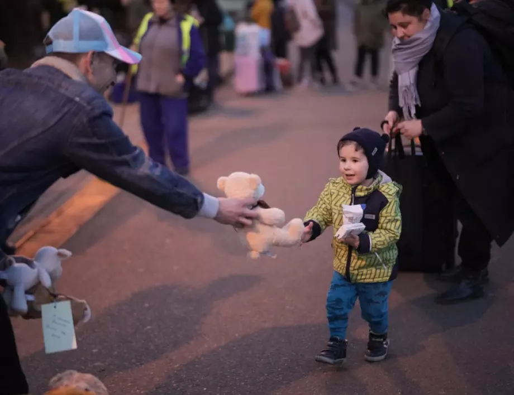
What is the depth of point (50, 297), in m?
3.020
